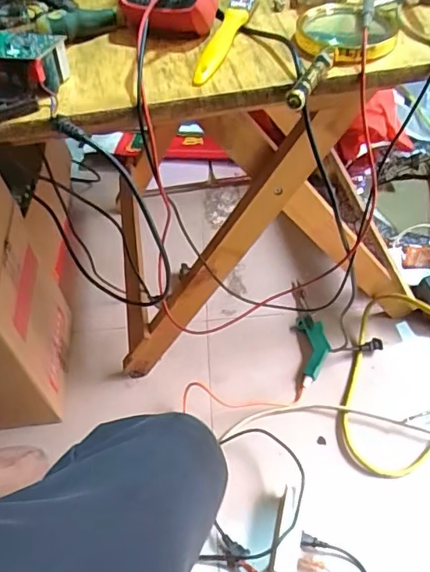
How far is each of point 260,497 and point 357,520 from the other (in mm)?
144

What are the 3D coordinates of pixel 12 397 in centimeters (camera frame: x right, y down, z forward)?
(-30.5, 16.9, 78.5)

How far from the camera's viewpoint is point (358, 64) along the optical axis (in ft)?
1.497

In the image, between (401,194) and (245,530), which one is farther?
(401,194)

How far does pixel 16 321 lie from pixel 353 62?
21.04 inches

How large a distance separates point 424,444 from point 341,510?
0.538 feet

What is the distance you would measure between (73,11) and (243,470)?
629mm

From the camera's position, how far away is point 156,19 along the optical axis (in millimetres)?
477

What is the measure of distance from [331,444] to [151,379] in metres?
0.325

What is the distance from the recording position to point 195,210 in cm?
117.1

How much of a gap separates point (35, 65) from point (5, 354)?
15.83 inches

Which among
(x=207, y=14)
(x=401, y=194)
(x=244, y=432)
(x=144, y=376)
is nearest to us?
(x=207, y=14)

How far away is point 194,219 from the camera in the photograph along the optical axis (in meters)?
1.154

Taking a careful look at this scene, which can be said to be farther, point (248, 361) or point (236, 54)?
point (248, 361)

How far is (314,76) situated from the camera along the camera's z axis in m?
0.422

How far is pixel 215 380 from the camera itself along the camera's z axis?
0.881m

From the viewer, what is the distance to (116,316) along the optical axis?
1.004 metres

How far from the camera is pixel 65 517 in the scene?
379 mm

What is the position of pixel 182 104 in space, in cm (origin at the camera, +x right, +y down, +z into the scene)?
(-2.7, -15.1, 44.7)

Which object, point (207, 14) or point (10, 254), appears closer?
point (207, 14)

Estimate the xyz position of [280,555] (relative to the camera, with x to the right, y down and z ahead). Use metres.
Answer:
(0.086, 0.353, 0.657)

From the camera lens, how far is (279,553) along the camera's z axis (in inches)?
25.90

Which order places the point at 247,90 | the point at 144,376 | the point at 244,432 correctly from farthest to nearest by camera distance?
the point at 144,376 > the point at 244,432 > the point at 247,90
